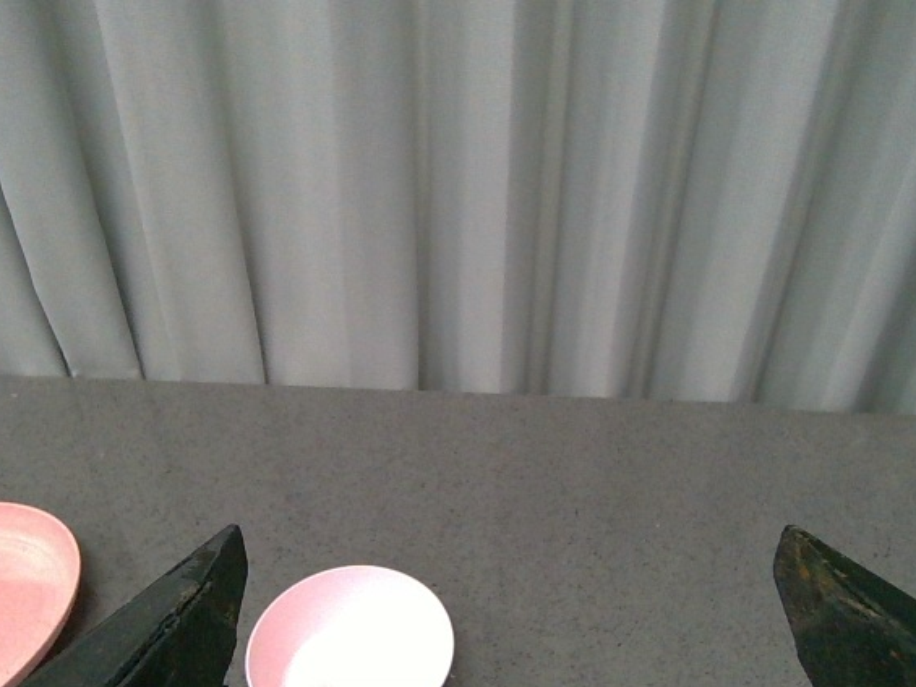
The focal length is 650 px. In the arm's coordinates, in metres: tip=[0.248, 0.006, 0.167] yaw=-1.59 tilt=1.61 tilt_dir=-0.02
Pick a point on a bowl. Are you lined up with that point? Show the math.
Bowl: at (350, 661)
Going straight down, the gripper lands: below the picture
Offset right in the picture ≈ -0.074 m
Offset up in the picture ≈ 0.213 m
Picture right, in the arm's axes = (cos(yaw), sin(yaw)) = (cos(-1.59), sin(-1.59)) = (-0.019, -1.000)
Picture up, in the arm's axes = (-sin(yaw), cos(yaw)) = (1.000, -0.019)
Move = offset right · picture right + offset up · picture up = -0.074 · (-0.019, -1.000) + 0.213 · (1.000, -0.019) = (0.214, 0.070) m
Target = tip + move = (0.248, 0.006) + (0.214, 0.070) = (0.462, 0.076) m
Distance to move = √(0.214² + 0.070²) = 0.225 m
Lined up (within 0.02 m)? 0.225 ≥ 0.02, so no
